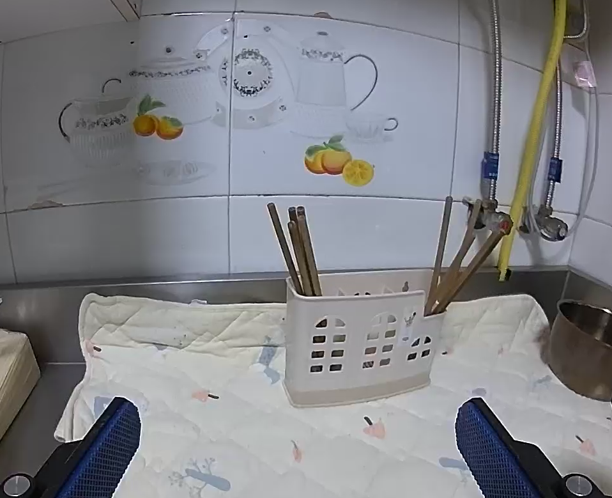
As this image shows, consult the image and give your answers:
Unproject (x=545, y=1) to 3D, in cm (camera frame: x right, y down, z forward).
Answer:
(43.8, -47.0, 51.8)

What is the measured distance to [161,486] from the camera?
0.298m

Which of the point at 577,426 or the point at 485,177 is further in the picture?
the point at 485,177

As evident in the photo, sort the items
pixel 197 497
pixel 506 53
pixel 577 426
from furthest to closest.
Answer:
pixel 506 53 > pixel 577 426 > pixel 197 497

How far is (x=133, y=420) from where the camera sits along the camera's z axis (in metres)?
0.100

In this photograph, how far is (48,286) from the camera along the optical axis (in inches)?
18.22

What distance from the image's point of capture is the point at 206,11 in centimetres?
43.5

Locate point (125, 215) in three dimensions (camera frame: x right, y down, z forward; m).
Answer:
(-0.240, -0.049, 0.487)

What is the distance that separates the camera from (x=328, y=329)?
0.413 meters

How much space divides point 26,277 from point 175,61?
370 millimetres

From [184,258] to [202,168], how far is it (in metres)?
0.125

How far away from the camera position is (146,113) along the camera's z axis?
45.7cm

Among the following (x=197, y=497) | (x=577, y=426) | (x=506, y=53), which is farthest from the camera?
(x=506, y=53)

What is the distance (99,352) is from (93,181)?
22.9cm

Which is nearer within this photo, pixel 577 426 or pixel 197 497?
pixel 197 497

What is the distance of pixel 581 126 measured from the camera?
1.961 ft

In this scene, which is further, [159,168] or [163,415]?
[159,168]

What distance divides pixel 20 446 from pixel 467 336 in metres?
0.656

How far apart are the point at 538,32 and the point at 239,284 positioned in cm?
66.4

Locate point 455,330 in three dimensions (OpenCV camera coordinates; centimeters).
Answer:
(24.1, 12.6, 59.1)

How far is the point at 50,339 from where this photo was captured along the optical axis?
47.4 cm

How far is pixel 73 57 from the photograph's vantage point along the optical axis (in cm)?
40.9

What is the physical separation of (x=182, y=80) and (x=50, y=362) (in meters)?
0.442
